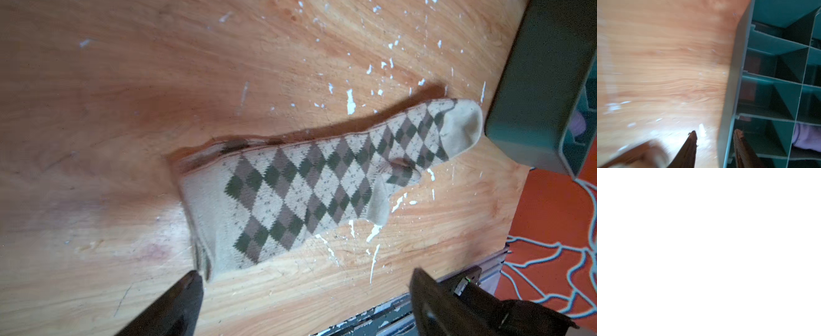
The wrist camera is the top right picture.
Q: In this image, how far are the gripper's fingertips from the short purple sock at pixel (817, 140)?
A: 0.205 m
